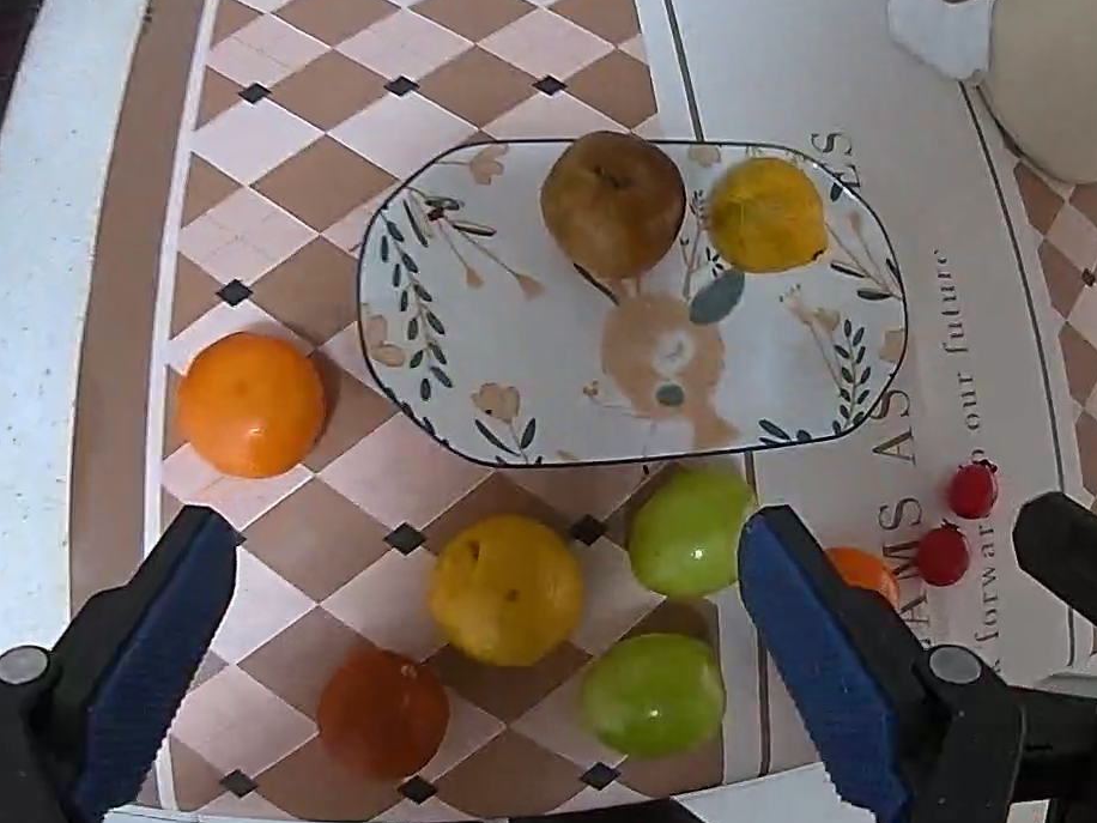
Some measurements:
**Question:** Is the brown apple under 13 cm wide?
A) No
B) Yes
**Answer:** B) Yes

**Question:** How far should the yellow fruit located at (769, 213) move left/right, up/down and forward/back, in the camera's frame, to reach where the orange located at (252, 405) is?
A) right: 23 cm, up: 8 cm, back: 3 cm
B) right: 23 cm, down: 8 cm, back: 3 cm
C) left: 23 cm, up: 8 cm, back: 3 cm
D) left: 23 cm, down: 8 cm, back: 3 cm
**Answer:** D) left: 23 cm, down: 8 cm, back: 3 cm

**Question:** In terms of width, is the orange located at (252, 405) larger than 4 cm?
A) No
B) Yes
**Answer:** B) Yes

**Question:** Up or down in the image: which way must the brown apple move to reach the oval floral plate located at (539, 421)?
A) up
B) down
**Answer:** B) down

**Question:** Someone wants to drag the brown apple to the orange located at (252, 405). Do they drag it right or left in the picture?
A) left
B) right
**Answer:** A) left

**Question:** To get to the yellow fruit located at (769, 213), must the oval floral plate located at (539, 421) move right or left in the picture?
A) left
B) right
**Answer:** B) right

